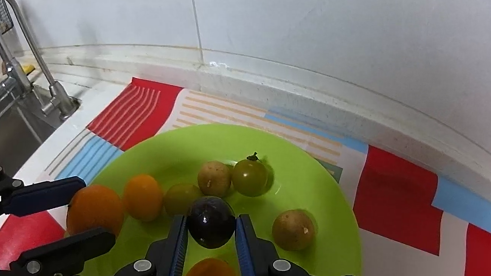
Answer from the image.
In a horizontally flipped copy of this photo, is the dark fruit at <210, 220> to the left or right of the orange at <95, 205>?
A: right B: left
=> B
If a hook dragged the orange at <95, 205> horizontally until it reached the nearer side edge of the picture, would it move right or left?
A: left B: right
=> A
